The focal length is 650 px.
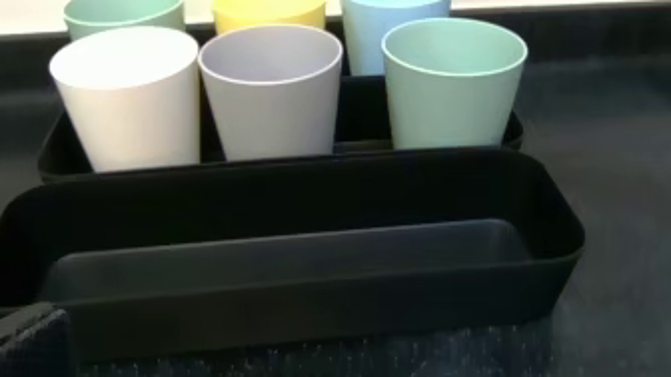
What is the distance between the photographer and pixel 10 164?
0.413m

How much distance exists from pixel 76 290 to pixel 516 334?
209 millimetres

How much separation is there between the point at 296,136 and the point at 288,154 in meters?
0.012

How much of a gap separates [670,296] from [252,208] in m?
0.206

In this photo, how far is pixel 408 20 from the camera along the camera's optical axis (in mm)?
386

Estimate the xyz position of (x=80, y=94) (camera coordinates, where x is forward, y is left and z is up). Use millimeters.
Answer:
(312, 123, 45)

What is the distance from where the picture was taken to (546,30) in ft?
1.597

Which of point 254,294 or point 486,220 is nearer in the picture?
point 254,294

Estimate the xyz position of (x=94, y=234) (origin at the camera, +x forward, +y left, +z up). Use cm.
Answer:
(33.2, 12.2, -2.3)

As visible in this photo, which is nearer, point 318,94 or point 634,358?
point 634,358

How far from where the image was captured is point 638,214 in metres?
0.354

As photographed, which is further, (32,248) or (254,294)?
(32,248)

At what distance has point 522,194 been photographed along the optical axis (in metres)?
0.328

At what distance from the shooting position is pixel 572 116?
1.456 feet

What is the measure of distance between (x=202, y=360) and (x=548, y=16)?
0.359m

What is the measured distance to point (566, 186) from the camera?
0.376 metres

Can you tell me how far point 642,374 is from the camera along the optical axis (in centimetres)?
26.7

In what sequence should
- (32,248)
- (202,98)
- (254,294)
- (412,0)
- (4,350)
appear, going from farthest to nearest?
1. (412,0)
2. (202,98)
3. (32,248)
4. (254,294)
5. (4,350)

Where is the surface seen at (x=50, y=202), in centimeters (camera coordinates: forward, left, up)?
(31.6, 13.8, -0.6)

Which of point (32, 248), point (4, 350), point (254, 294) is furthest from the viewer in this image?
point (32, 248)

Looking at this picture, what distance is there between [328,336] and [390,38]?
15.4cm

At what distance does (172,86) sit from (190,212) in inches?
2.52

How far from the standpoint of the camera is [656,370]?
26.9 cm
